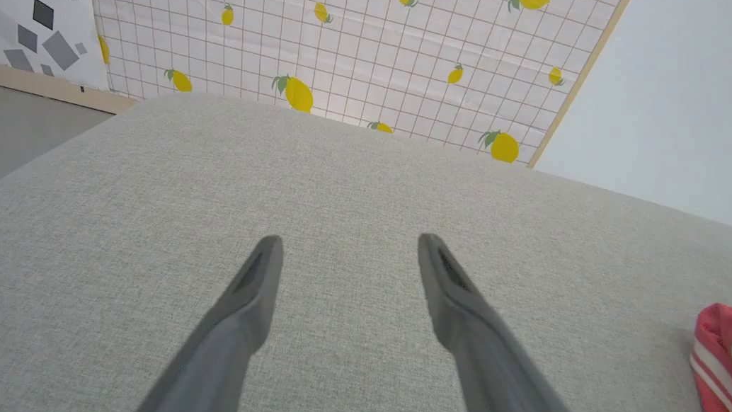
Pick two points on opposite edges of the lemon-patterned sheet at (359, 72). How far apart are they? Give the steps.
True size ≈ 124.1 cm
Edge pixels: (109, 72), (580, 72)
Size in the image = 580 - 109 = 471 px
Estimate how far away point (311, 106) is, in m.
0.937
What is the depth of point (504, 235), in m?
0.301
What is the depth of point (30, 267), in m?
0.202
